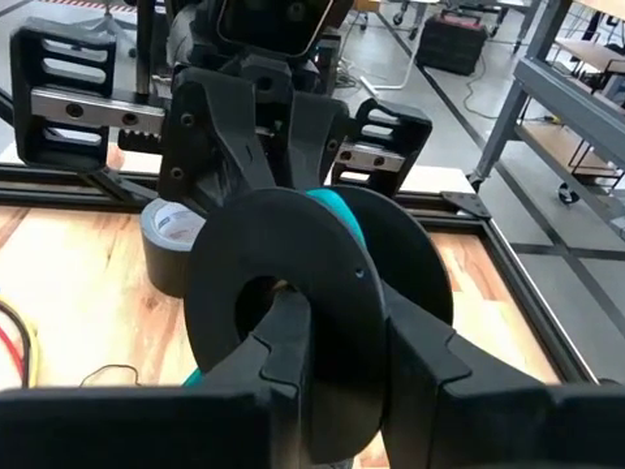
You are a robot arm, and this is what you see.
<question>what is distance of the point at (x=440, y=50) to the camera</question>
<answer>381.2 centimetres</answer>
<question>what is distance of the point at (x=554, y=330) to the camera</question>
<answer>49.1 centimetres</answer>
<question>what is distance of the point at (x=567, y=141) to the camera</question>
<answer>179.0 centimetres</answer>
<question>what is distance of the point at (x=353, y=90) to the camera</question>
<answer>321.2 centimetres</answer>
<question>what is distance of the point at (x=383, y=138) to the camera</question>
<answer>22.4 centimetres</answer>
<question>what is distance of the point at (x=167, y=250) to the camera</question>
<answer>42.1 centimetres</answer>
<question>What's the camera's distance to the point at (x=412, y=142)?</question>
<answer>22.4 centimetres</answer>
